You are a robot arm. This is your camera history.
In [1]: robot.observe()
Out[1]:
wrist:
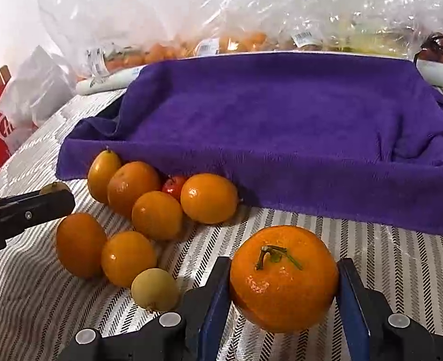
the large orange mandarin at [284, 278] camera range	90 mm.
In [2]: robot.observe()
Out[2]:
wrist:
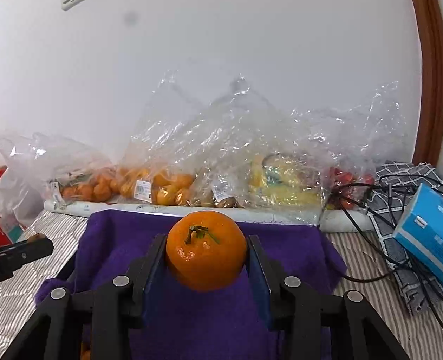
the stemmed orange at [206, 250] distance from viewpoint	94 mm.
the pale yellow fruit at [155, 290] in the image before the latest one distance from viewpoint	140 mm.
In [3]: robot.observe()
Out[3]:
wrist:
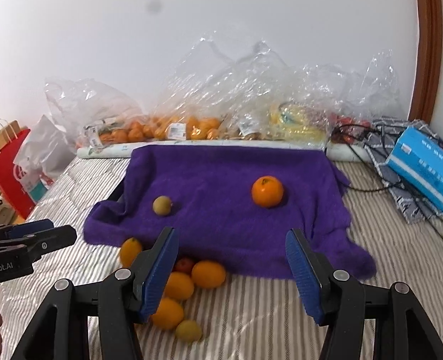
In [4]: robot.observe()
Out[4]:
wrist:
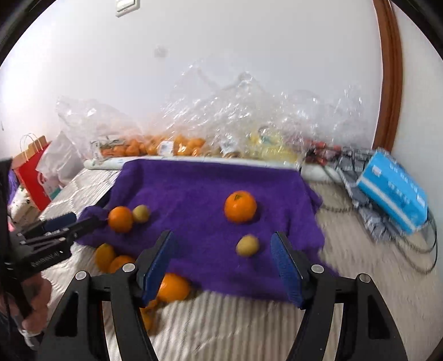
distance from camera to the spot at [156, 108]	458 mm.
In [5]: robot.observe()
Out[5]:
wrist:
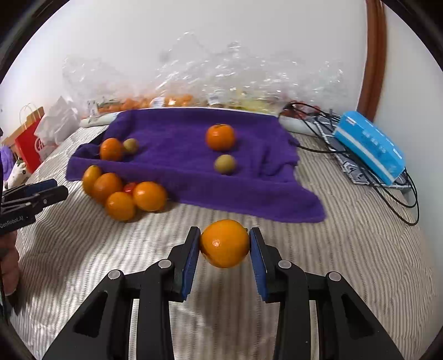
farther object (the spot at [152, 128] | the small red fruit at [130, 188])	The spot at [152, 128].
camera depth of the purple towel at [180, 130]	312 mm.
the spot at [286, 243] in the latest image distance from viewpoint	153 mm.
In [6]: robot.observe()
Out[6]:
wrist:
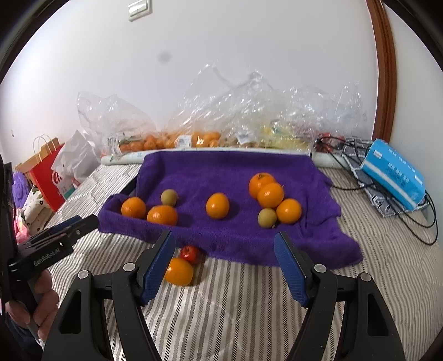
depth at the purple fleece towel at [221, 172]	335 mm.
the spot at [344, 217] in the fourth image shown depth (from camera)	234 mm.
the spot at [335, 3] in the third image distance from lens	321 mm.
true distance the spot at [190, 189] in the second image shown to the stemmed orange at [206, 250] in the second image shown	286 mm.
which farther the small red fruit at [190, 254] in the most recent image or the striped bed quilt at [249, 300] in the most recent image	The small red fruit.
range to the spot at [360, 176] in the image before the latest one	217 mm.
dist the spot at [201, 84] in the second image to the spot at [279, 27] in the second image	187 mm.
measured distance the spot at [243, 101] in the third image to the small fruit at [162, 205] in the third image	277 mm.
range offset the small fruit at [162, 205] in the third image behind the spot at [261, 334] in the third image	127 mm.
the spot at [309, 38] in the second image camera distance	312 mm.
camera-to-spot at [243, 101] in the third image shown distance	441 mm.
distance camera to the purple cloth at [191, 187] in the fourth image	314 mm.
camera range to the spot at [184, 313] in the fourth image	144 mm.
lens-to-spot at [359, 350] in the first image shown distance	63 mm.
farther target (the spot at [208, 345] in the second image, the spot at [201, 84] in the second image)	The spot at [201, 84] in the second image.
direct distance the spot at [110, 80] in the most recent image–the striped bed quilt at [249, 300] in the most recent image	709 mm.
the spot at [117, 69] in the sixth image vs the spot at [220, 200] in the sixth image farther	The spot at [117, 69] in the sixth image.
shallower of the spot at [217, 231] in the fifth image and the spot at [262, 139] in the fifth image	The spot at [217, 231] in the fifth image.
